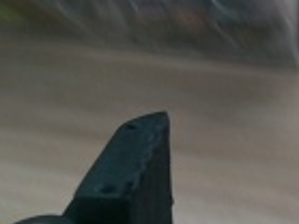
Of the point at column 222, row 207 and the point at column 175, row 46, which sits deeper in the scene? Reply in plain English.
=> My answer is the point at column 175, row 46.
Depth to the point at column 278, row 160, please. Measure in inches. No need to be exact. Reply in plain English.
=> I'd say 8 inches.
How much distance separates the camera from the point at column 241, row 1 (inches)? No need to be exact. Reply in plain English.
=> Maybe 7 inches.
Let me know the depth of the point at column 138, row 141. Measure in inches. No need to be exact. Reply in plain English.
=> It's about 4 inches away.
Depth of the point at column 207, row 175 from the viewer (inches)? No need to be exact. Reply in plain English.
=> Estimated at 8 inches.
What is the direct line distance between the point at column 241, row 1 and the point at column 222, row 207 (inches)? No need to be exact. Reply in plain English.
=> Roughly 3 inches in a straight line.
